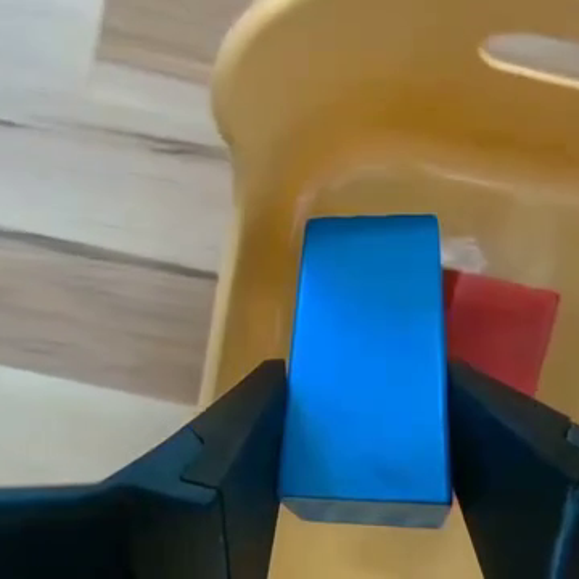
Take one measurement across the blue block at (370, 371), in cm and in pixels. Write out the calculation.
Physical span ≈ 2.8 cm
Edges: (290, 371), (444, 371)
Span in pixels = 444 − 290 = 154 px
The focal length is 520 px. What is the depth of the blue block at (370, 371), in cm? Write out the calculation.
Depth = focal length × physical span / span in pixels = 520 × 2.8 / 154 = 9.5 cm
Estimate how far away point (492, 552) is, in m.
0.080
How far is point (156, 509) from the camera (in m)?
0.042
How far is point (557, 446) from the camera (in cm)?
6.8
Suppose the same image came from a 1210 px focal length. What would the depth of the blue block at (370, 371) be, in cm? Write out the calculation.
Depth = focal length × physical span / span in pixels = 1210 × 2.8 / 154 = 22.0 cm
